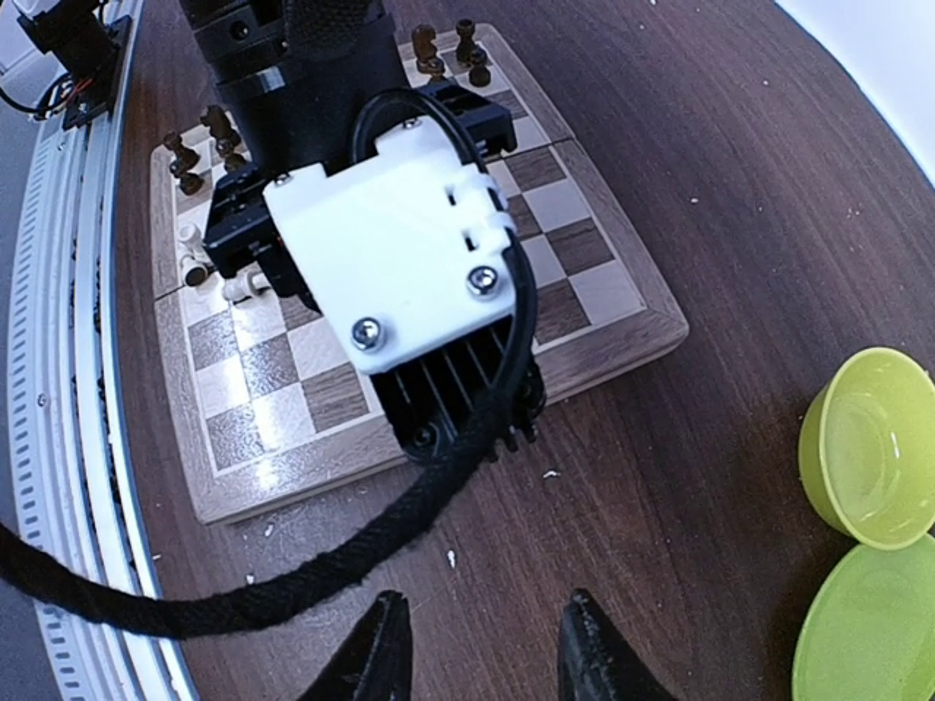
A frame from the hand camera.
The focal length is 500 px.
Where is the green plate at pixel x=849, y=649 relative to my fingertips, in my own frame, in centimetres?
=> right 23 cm, down 17 cm, forward 5 cm
Exercise: find the lateral displacement from the fingertips to the lime-green bowl at pixel x=868, y=430. (in centimetres)
=> right 25 cm
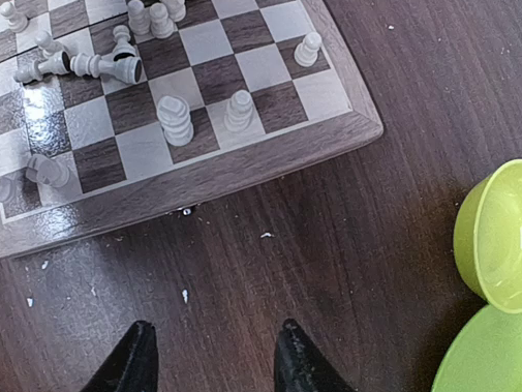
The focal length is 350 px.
Where is the board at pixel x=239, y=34 relative to my fingertips, in my own frame, in centimetres?
=> right 2 cm, up 7 cm, forward 19 cm
Exercise: find the lateral displacement from the fingertips to the white pawn at pixel x=175, y=117. (in centimetres)
=> left 2 cm
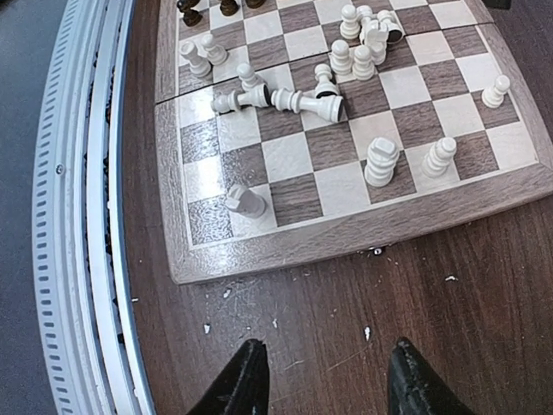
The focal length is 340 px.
Where is the board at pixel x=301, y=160 relative to my fingertips, in my own frame, in centimetres?
=> left 2 cm, up 0 cm, forward 15 cm
Exercise: find the lateral displacement from the fingertips to the white pawn at pixel x=492, y=97. (in centimetres)
=> right 12 cm
